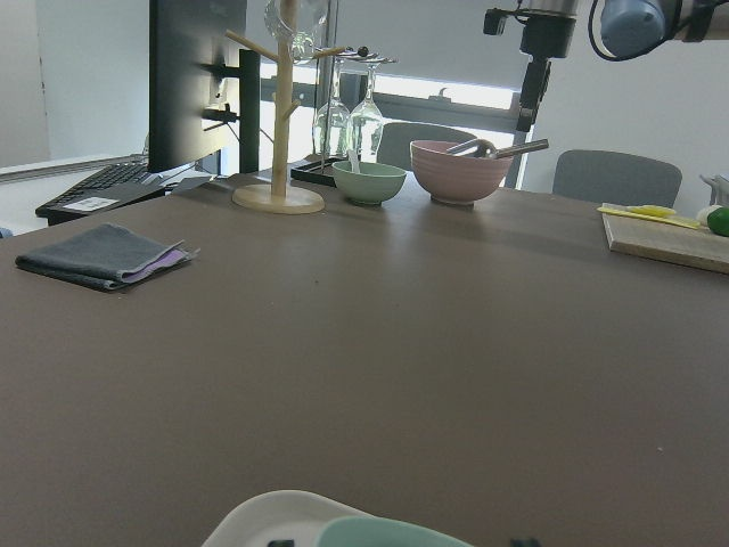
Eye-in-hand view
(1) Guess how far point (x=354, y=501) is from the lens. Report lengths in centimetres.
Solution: 28.8
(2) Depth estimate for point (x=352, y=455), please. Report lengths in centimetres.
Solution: 32.3
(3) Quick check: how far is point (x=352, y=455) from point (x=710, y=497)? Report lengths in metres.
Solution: 0.220
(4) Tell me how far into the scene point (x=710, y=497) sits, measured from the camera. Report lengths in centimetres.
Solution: 32.1
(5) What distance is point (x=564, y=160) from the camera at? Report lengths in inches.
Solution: 82.7
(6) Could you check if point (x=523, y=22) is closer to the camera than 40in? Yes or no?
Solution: yes
